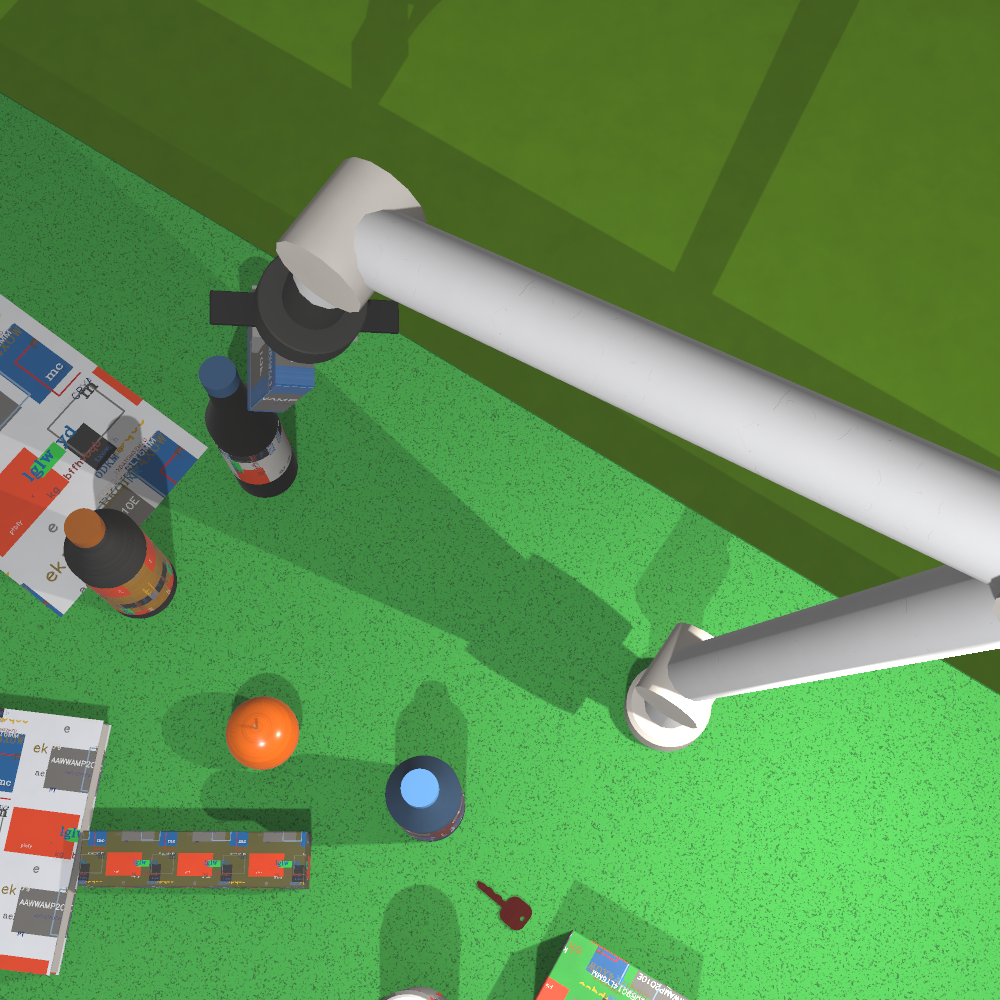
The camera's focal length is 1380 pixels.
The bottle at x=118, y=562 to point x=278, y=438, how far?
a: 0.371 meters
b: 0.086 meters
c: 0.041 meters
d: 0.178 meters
d
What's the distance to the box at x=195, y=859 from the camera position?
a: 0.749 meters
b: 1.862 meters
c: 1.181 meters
c
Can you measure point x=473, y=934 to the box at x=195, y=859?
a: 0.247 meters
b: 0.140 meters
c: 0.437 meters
a
